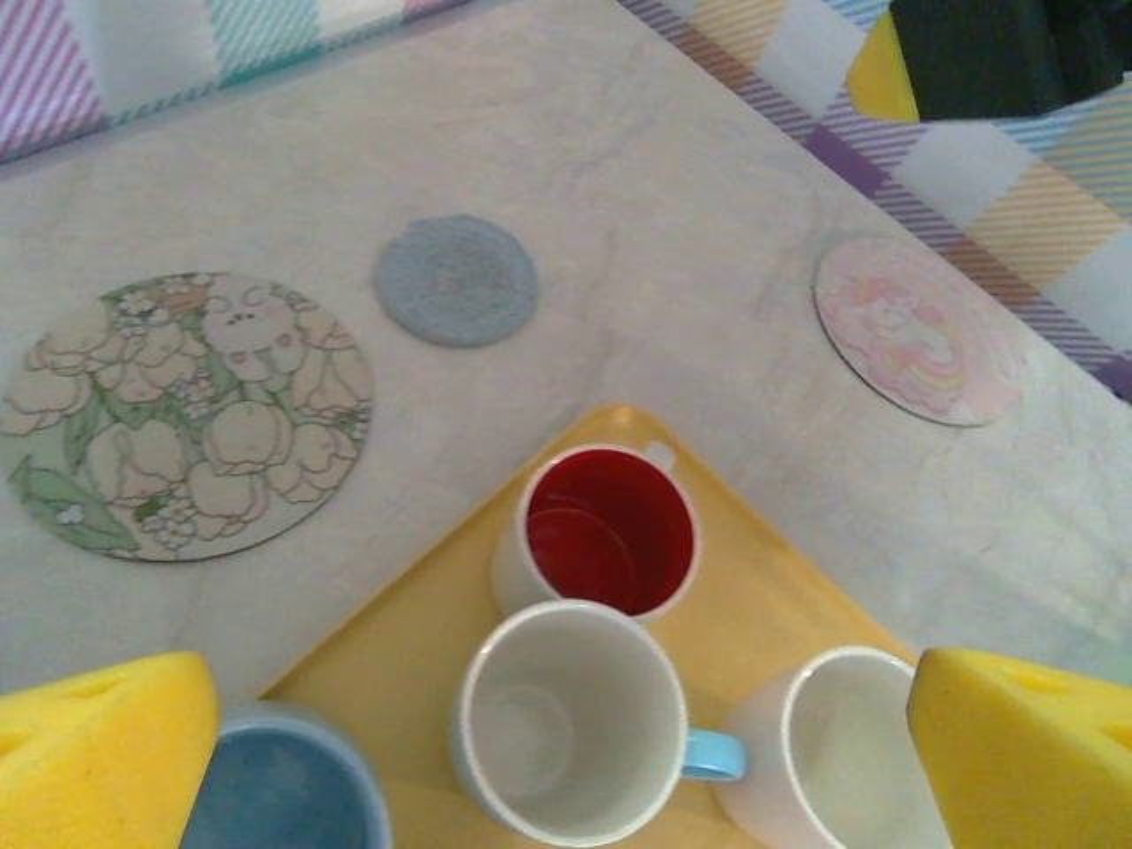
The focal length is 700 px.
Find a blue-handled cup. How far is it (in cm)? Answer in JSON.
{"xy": [572, 741], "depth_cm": 33.0}
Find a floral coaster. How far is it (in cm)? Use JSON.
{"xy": [186, 416], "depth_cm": 37.0}
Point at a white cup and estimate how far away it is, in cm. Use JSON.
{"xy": [835, 779], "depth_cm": 33.5}
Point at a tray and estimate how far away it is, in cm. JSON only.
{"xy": [761, 611], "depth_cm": 39.5}
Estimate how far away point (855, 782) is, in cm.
32.3
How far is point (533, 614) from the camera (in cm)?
25.9
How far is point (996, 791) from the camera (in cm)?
7.7
